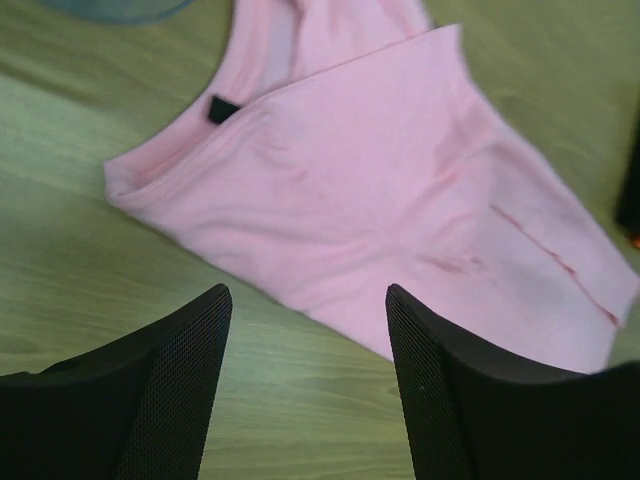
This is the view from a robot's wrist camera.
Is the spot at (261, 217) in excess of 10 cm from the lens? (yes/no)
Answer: yes
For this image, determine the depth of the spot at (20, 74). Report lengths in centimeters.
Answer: 19.2 cm
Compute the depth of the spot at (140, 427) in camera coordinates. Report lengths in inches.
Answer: 3.2 in
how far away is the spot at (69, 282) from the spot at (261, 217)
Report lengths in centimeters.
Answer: 11.4 cm
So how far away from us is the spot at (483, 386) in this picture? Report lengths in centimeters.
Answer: 6.2 cm
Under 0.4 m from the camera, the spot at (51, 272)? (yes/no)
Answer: yes
